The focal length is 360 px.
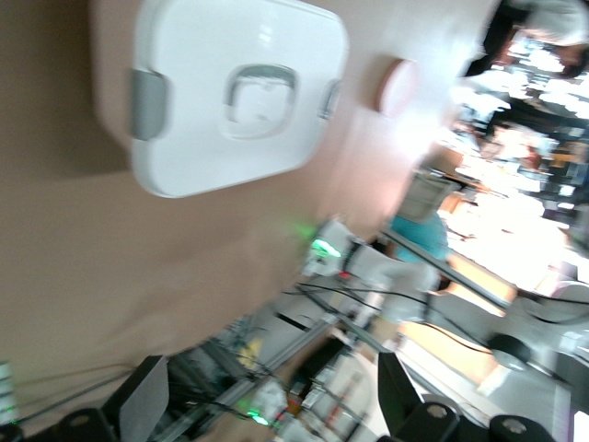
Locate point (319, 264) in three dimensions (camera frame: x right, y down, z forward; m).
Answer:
(0.078, 0.139, 1.248)

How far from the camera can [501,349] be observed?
0.762m

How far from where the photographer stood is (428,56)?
116.6 centimetres

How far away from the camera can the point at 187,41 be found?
338 mm

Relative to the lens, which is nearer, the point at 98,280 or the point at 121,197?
the point at 121,197

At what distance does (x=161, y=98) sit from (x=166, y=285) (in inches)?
19.61

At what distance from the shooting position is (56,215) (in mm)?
490

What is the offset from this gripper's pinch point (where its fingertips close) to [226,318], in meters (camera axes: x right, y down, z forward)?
(-0.197, 0.211, 0.881)

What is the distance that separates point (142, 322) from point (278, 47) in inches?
24.29

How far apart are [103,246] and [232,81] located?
0.358 meters

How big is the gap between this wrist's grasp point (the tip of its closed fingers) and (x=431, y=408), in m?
0.079

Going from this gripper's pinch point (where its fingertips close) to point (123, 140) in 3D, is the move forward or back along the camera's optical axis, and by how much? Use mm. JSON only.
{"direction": "forward", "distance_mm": 226}

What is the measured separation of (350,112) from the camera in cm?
96.8

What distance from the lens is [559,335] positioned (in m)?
0.711

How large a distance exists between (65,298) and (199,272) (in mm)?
289

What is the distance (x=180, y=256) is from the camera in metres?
0.738

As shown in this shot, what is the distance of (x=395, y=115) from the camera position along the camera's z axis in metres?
1.211

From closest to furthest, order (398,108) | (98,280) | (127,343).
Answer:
(98,280) → (127,343) → (398,108)

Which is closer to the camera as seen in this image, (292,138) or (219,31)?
(219,31)

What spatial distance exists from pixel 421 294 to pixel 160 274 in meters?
0.701

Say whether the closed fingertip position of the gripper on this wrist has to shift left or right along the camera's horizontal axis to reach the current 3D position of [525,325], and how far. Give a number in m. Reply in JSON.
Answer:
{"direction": "right", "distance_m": 0.495}

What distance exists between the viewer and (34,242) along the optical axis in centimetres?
48.6

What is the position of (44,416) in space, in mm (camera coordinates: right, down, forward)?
(-483, 366, 676)

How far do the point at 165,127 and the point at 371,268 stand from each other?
89.9cm

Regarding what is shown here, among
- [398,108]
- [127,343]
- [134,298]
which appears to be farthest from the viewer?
[398,108]

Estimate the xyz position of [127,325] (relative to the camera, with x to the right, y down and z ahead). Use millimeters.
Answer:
(-347, 205, 725)

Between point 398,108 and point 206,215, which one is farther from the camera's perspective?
point 398,108
